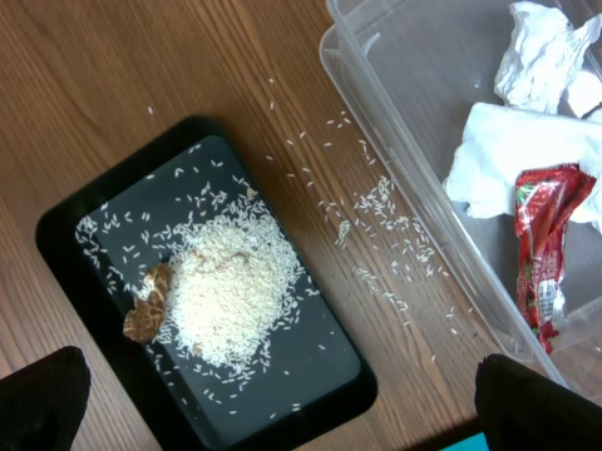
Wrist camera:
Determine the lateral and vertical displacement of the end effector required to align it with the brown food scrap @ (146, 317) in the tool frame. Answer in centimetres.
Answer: left: 11.9; down: 15.0
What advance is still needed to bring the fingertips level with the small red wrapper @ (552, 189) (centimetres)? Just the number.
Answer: 20.7
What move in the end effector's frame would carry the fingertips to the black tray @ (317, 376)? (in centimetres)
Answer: right: 2.9; down: 20.5; forward: 19.5
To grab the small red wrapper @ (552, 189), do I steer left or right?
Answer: right
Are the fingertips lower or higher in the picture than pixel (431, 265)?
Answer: Lower.
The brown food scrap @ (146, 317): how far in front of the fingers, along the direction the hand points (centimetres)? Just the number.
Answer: 20.7
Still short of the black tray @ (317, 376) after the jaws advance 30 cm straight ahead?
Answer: No.
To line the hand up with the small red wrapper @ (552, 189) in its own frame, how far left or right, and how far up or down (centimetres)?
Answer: right: 19.5; down: 3.3
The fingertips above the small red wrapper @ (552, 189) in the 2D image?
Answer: No.
